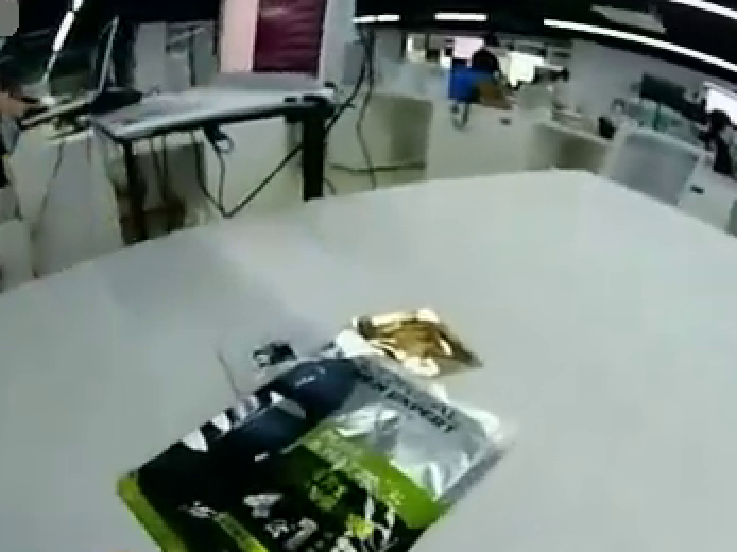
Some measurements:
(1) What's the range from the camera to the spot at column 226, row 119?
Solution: 467 mm, roughly.
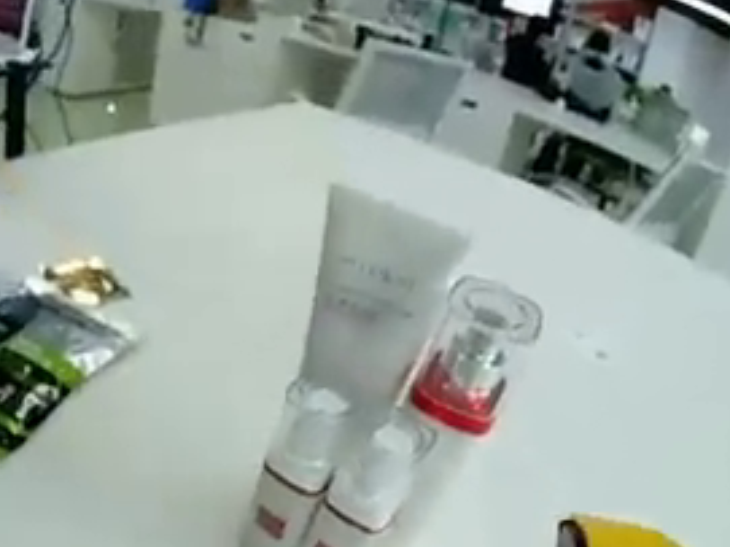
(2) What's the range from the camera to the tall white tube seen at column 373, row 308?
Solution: 233 mm, roughly.
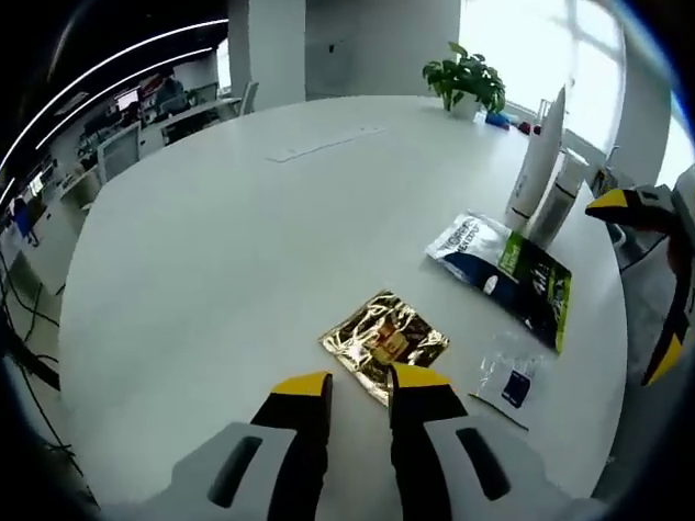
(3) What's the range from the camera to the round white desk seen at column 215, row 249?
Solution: 205 mm, roughly.
